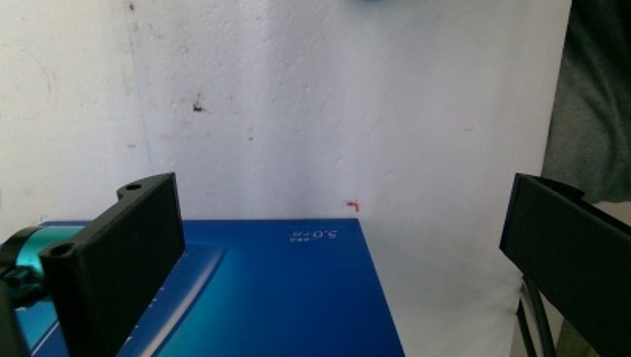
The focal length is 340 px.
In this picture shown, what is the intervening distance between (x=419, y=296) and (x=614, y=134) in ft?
0.76

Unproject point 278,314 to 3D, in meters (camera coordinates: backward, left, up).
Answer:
(-0.159, 0.018, -0.064)

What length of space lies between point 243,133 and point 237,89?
31 mm

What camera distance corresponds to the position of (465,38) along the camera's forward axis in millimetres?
231

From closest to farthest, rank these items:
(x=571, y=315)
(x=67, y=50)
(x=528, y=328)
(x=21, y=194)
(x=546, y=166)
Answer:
(x=571, y=315), (x=67, y=50), (x=21, y=194), (x=528, y=328), (x=546, y=166)

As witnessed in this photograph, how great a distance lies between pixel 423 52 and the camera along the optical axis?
23.2 centimetres

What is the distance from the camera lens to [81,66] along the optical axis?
227 millimetres

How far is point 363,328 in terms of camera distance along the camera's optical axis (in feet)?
0.50

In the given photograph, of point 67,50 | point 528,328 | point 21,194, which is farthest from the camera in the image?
point 528,328

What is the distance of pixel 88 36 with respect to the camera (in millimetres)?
222

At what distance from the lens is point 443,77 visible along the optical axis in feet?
0.78

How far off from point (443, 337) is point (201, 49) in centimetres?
29.7

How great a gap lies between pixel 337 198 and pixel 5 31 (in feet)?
0.83

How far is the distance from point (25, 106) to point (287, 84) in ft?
0.61

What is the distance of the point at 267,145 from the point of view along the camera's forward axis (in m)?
0.24

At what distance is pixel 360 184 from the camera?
254 mm

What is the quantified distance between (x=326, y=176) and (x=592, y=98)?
0.859 ft

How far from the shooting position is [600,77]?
303 mm

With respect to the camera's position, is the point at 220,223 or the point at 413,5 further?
the point at 220,223

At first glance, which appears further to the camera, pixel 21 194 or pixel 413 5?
pixel 21 194

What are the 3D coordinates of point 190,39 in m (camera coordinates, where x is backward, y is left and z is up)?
(-0.225, 0.084, 0.094)

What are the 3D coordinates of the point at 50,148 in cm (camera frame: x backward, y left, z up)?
(-24.0, 19.3, 2.2)
